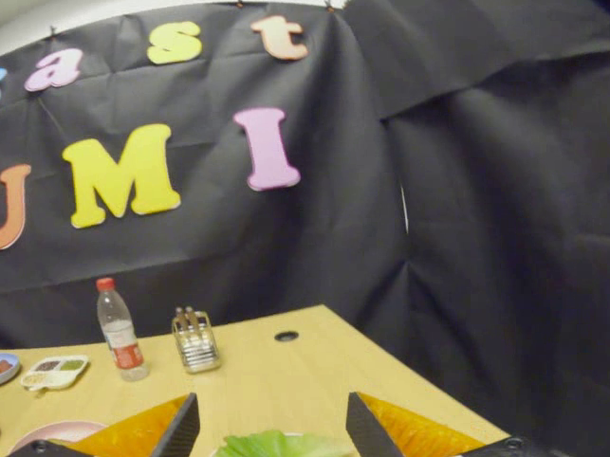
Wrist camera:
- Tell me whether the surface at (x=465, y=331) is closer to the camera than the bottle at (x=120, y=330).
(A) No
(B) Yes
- (A) No
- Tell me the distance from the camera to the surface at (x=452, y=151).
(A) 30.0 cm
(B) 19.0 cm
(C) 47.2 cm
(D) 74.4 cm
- (D) 74.4 cm
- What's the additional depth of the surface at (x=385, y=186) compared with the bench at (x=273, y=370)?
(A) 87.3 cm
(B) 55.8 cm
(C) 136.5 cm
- (B) 55.8 cm
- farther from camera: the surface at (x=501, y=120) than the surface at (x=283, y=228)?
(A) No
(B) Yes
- (A) No
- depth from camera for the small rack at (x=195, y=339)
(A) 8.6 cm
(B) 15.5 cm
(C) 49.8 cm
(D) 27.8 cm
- (C) 49.8 cm
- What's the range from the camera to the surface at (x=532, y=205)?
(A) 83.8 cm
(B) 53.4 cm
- (B) 53.4 cm
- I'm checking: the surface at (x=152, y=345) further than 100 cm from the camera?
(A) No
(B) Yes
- (A) No
